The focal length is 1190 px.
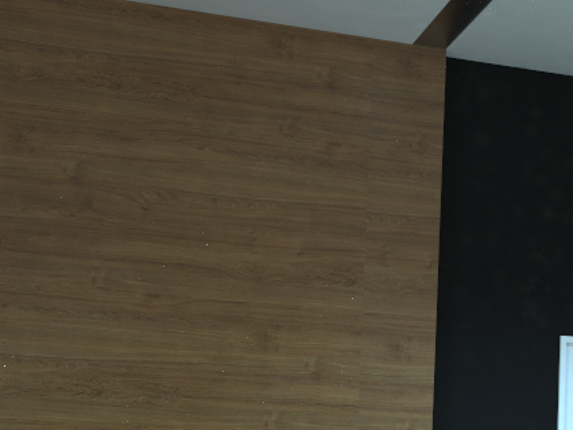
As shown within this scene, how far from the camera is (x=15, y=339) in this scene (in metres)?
6.03

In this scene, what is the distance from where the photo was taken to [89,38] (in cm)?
644

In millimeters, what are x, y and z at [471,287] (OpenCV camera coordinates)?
(1038, 403, 6681)

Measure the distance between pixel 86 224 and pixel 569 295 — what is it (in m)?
2.73

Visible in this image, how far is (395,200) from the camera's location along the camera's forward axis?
6593 mm

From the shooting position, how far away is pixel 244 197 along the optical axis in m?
6.43

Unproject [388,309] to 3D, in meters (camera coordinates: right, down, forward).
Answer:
(0.55, 0.51, 6.45)

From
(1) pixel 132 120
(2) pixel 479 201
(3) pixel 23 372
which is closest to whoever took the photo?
(3) pixel 23 372

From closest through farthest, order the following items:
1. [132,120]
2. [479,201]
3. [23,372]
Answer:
[23,372] < [132,120] < [479,201]

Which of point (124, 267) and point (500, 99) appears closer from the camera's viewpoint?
point (124, 267)

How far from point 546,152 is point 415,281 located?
117 centimetres

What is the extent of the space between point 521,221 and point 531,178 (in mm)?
267

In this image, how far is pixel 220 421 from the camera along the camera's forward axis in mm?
6142

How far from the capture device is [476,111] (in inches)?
272

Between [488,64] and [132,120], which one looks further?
[488,64]

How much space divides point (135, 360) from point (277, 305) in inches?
31.2

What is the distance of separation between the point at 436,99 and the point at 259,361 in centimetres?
180

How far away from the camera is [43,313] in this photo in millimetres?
6089

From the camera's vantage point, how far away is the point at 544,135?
22.9 ft

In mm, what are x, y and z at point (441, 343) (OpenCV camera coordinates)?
(859, 706, 6579)

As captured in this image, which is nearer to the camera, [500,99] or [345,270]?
[345,270]

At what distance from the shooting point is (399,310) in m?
6.47

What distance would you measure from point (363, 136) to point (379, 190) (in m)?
0.31
